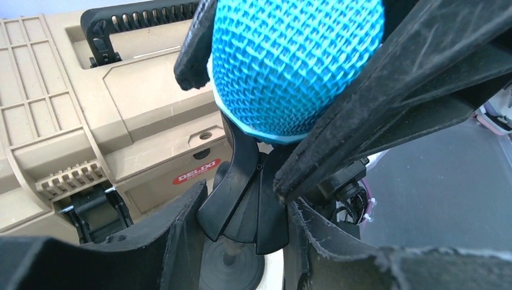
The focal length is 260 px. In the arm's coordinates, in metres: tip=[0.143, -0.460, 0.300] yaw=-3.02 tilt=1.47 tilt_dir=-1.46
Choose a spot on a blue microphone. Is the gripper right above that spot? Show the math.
Blue microphone: at (294, 48)
Where the gripper would land: (246, 189)
Error right in the image ~ 0.003 m
Error up in the image ~ -0.011 m, after correcting for the viewing angle (in raw pixels, the point is above the landing spot)
Image right, in the arm's axes = (cos(yaw), sin(yaw)) = (cos(-3.02), sin(-3.02)) = (-0.993, -0.121)
Image up, in the arm's axes = (-sin(yaw), cos(yaw)) = (0.121, -0.993)
Move = error right * image right + error up * image up = 0.003 * (-0.993, -0.121) + (-0.011) * (0.121, -0.993) = (-0.004, 0.011) m
Goal = tip + move = (0.143, -0.460) + (-0.004, 0.011) = (0.139, -0.449) m
Distance to move = sqrt((-0.004)**2 + 0.011**2) = 0.012 m
Lined up (within 0.02 m)? 0.012 < 0.02, so yes
